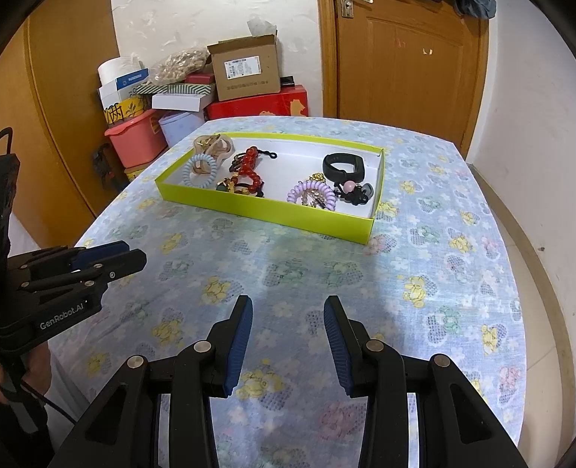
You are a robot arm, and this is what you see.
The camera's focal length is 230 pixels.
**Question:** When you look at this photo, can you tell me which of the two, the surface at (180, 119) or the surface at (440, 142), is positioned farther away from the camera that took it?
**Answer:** The surface at (180, 119) is more distant.

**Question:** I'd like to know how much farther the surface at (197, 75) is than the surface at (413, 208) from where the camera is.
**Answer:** 42.1 cm behind.

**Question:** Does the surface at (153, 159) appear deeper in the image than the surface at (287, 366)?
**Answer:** Yep

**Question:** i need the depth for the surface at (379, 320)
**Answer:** Depth: 15.9 cm.

